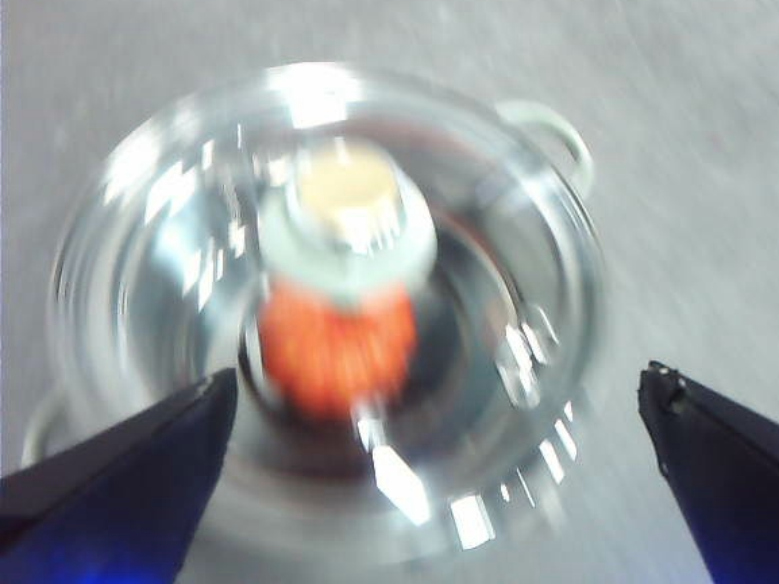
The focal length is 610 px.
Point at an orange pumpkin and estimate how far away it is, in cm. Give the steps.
Pixel: (331, 349)
Edges: (263, 353), (413, 355)
Size in pixels = √((413 - 263)² + (355 - 353)²) = 150 px
Physical size ≈ 7.7 cm
Depth = focal length · physical size / size in pixels = 610 · 7.7 / 150 = 31.3 cm
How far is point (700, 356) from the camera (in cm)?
43.0
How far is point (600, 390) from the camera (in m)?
0.41
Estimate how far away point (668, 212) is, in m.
0.48
